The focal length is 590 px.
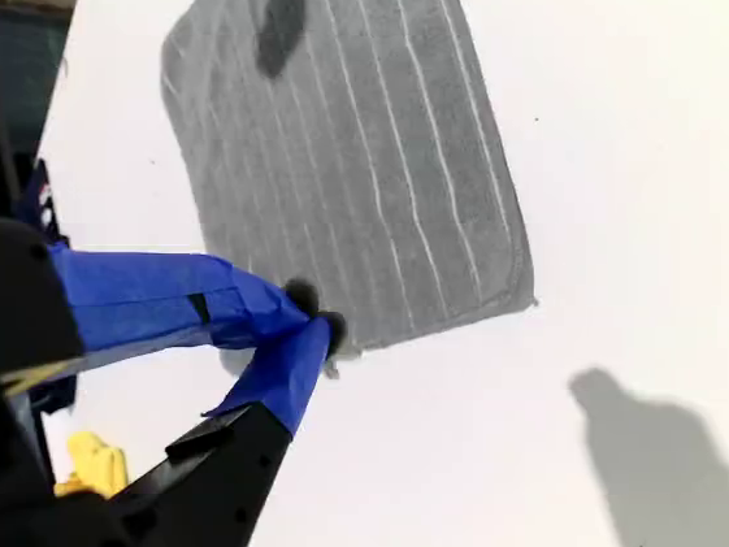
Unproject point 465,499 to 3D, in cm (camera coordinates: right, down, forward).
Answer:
(4.9, 10.9, 28.7)

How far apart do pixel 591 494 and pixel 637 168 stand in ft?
0.426

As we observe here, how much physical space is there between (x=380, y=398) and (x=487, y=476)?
77mm

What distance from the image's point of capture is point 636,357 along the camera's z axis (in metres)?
0.225

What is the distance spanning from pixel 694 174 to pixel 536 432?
12.2 cm

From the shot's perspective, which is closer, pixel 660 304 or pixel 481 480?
pixel 660 304

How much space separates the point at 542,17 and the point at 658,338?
0.459 feet

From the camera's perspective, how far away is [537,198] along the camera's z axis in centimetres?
25.5

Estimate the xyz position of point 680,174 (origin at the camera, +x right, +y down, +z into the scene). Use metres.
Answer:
(0.113, -0.035, 0.211)

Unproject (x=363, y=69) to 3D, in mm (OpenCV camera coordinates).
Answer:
(-1, -118, 337)

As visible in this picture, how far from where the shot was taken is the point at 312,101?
0.371 m

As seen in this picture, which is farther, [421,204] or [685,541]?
[421,204]

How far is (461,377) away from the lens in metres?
0.288

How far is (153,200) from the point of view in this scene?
1.798 ft

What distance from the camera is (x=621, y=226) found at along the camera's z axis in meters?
0.228

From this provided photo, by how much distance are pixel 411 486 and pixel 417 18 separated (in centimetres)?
24.5

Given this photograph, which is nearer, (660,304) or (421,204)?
(660,304)

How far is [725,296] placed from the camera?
0.661ft

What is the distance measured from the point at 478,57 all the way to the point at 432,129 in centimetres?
4.1

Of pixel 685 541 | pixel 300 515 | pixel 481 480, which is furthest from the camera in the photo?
pixel 300 515

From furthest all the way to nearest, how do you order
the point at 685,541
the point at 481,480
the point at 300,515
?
the point at 300,515
the point at 481,480
the point at 685,541

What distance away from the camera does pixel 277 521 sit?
16.00 inches

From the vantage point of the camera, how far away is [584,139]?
0.238m
